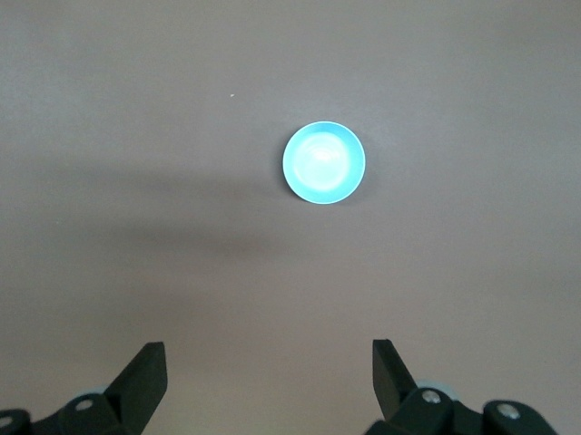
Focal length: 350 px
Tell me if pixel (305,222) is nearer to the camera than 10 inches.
No.
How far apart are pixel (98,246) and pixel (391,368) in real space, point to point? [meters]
0.565 meters.
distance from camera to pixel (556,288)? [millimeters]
599 millimeters.
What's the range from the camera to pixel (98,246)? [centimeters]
56.6 centimeters.
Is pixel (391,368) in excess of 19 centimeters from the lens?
No.
